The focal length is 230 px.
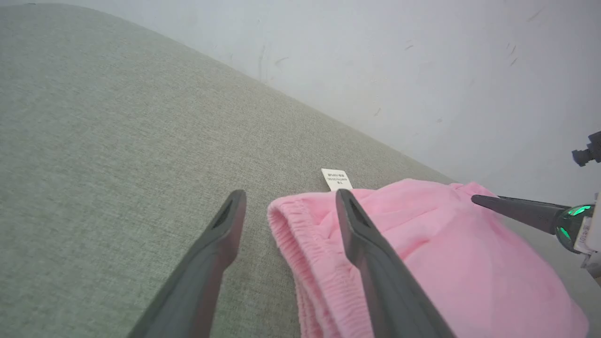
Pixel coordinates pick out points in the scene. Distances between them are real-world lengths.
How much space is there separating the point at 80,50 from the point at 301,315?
11.74 inches

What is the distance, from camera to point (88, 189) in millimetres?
127

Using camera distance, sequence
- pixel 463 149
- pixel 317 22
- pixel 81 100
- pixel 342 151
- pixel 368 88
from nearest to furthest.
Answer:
pixel 81 100 → pixel 342 151 → pixel 317 22 → pixel 368 88 → pixel 463 149

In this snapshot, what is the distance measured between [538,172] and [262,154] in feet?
2.284

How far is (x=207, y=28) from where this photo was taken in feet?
1.434

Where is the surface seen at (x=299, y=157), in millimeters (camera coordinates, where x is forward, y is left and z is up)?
(225, -1, 6)

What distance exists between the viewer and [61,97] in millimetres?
165

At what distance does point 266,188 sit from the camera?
0.178 metres

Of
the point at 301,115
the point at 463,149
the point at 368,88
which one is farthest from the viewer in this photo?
the point at 463,149

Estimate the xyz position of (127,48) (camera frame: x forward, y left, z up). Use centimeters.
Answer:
(24.8, 18.7, 12.6)

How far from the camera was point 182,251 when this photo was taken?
12.5cm

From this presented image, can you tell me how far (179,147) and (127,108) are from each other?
56 mm

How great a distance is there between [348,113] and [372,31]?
163 mm

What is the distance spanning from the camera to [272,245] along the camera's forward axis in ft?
0.485

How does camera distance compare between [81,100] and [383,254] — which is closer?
[383,254]

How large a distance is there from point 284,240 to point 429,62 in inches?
17.58

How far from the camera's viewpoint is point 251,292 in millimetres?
125

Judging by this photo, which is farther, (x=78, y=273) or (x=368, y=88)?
(x=368, y=88)

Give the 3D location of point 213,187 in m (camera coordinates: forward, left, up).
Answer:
(0.161, 0.058, -0.016)

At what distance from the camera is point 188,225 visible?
13.5cm

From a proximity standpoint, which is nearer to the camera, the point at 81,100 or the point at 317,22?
the point at 81,100

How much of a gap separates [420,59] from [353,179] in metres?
0.325

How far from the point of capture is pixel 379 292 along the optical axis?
62 millimetres
